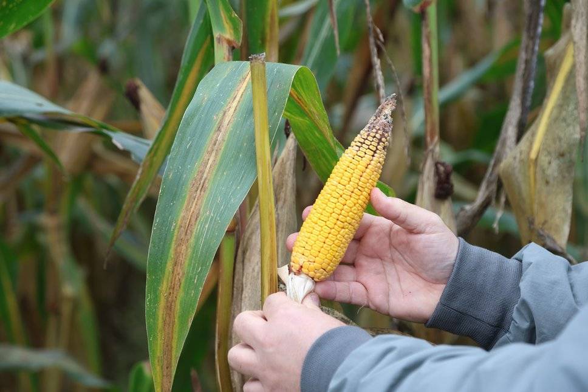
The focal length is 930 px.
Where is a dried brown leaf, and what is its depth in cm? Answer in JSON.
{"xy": [251, 239], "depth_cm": 89.6}
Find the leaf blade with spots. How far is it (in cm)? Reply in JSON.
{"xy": [174, 115], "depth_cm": 97.6}
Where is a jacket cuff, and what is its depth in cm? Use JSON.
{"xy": [479, 296], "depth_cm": 88.7}
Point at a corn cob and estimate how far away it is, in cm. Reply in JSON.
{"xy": [339, 206], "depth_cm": 82.2}
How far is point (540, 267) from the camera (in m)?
0.86
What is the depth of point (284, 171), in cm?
92.6
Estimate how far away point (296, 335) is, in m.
0.76
